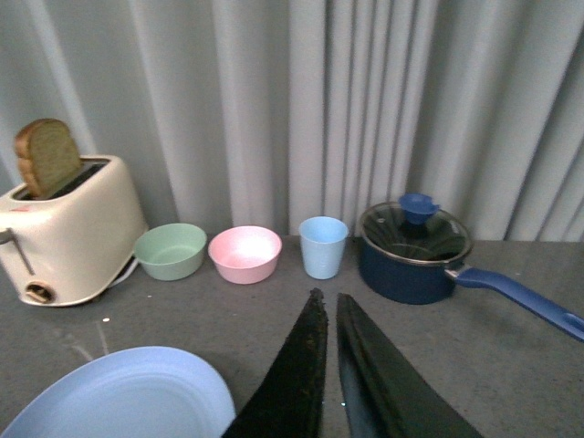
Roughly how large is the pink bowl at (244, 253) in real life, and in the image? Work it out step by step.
Real size ≈ 11.2 cm
Endpoints: (209, 254), (278, 254)
Size in pixels = 278 - 209 = 69 px
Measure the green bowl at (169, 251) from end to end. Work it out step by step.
Real size ≈ 11.2 cm
Endpoints: (134, 252), (203, 252)
Size in pixels = 203 - 134 = 69 px
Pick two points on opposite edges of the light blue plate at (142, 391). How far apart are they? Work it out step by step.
Real size ≈ 19.5 cm
Endpoints: (42, 392), (229, 392)
Size in pixels = 229 - 42 = 187 px
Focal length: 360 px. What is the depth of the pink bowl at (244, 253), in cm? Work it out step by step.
Distance = focal length * real size / size in pixels = 360 * 11.2 / 69 = 58.4 cm
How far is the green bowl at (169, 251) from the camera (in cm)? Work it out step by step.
Distance = focal length * real size / size in pixels = 360 * 11.2 / 69 = 58.4 cm
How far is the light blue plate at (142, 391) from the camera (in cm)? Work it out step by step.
Distance = focal length * real size / size in pixels = 360 * 19.5 / 187 = 37.5 cm
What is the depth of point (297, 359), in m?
0.072
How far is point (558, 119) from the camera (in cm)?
57.6
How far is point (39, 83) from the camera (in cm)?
58.6
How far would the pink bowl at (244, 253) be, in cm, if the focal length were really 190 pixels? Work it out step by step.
Distance = focal length * real size / size in pixels = 190 * 11.2 / 69 = 30.8 cm
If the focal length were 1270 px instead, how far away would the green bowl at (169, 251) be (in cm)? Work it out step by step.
Distance = focal length * real size / size in pixels = 1270 * 11.2 / 69 = 206.1 cm
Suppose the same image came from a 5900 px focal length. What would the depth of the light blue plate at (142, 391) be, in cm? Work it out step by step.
Distance = focal length * real size / size in pixels = 5900 * 19.5 / 187 = 615.2 cm
